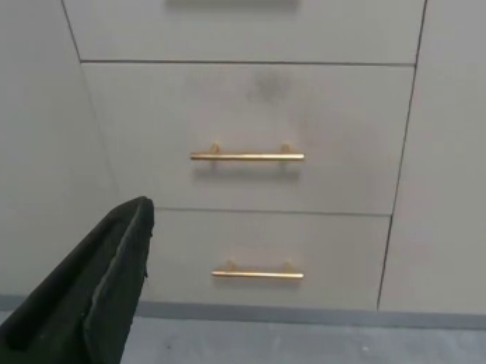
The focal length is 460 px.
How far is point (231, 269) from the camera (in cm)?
80.5
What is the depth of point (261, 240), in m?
0.753
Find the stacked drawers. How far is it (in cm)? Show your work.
Pixel: (250, 133)
Edges: (105, 141), (401, 141)
Apparent size = 401 - 105 = 296 px
Real size: about 40.9 cm
Depth = focal length * real size / apparent size = 460 * 40.9 / 296 = 63.6 cm
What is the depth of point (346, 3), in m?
0.505
